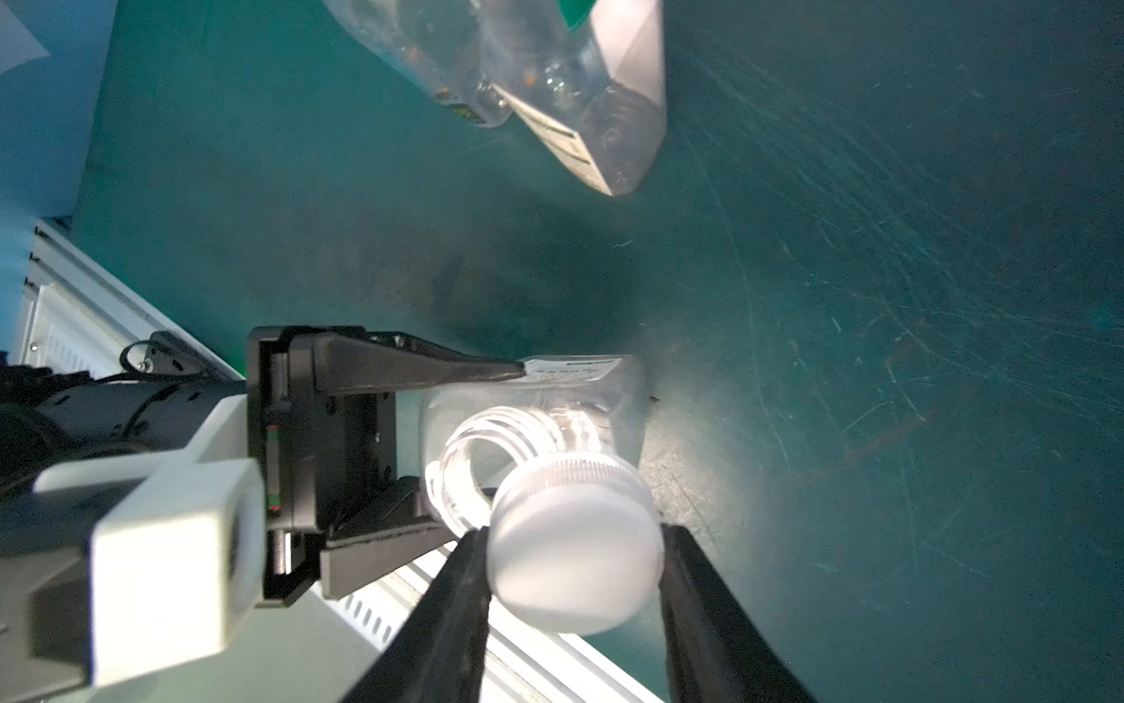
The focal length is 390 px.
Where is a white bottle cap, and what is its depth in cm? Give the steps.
Location: (575, 538)
Edge pixels: (487, 543), (662, 543)
Span in pixels = 662 - 487 = 175 px
True span ≈ 3.6 cm
Distance = focal length * true span / span in pixels = 390 * 3.6 / 175 = 8.0 cm
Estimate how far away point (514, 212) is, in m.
0.29
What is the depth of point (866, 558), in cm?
24.2
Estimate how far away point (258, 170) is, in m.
0.35
